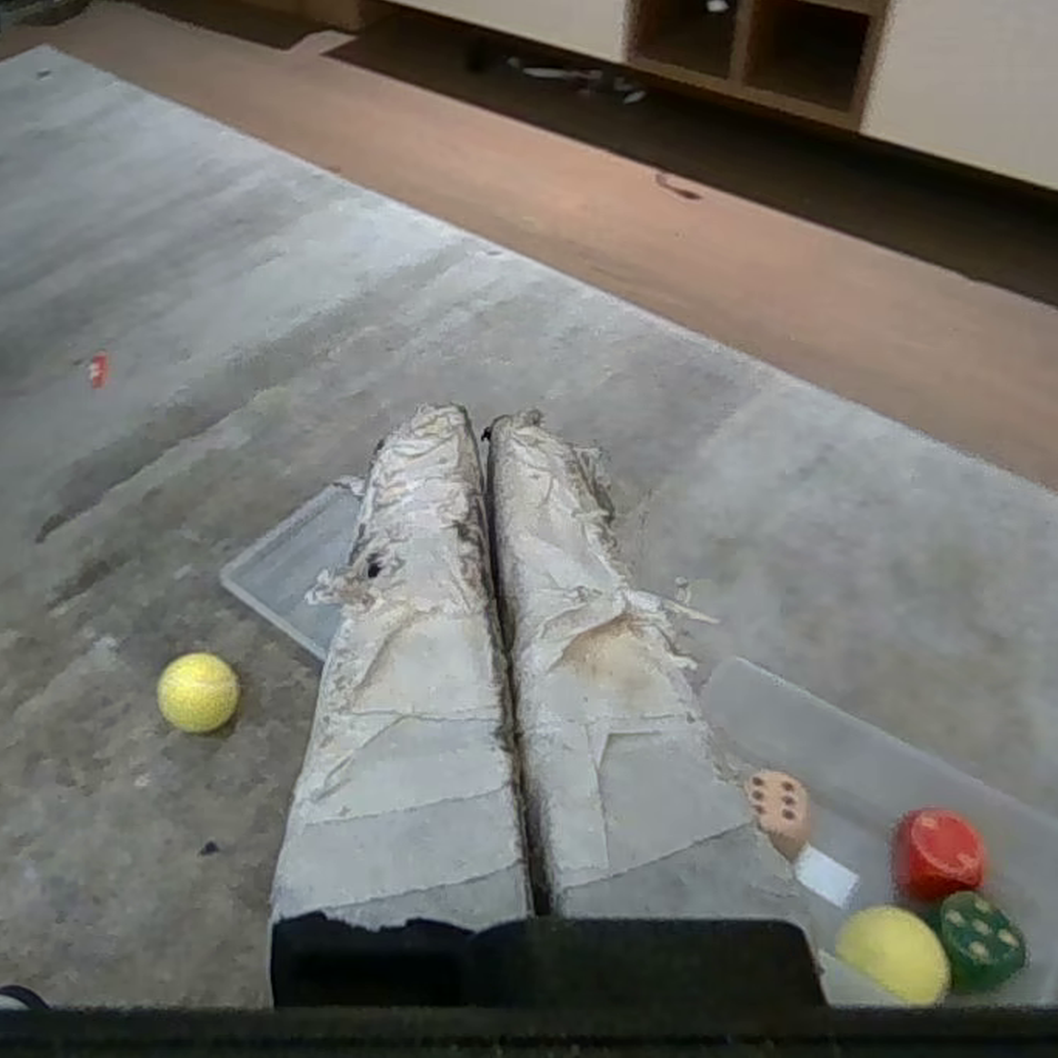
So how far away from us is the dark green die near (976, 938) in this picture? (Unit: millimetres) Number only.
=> 627
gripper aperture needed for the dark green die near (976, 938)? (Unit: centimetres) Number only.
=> 4.9
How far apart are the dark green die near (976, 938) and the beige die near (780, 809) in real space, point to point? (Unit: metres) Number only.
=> 0.137
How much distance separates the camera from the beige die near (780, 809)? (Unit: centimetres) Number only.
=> 70.2
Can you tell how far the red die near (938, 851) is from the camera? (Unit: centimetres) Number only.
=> 67.0
